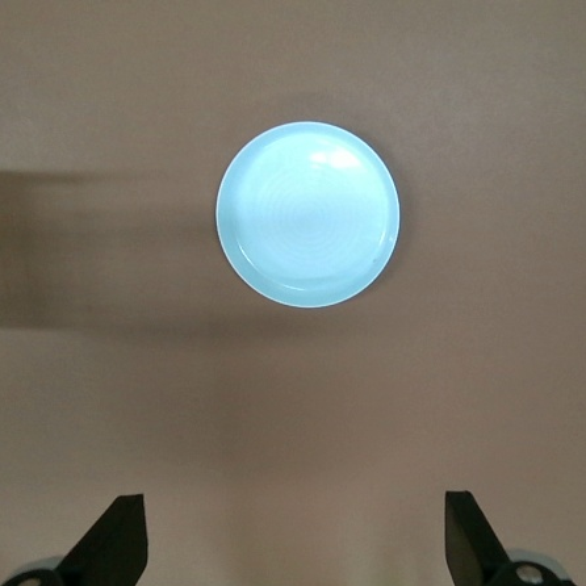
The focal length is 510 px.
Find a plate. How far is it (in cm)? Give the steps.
Location: (306, 210)
Edges: (307, 122), (307, 306)
Size in the image = 306 - 122 = 184 px
Actual size ≈ 18.6 cm
Depth = focal length × actual size / size in the image = 510 × 18.6 / 184 = 51.6 cm
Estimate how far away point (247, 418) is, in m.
0.60
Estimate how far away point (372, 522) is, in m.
0.64
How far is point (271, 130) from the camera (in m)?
0.50
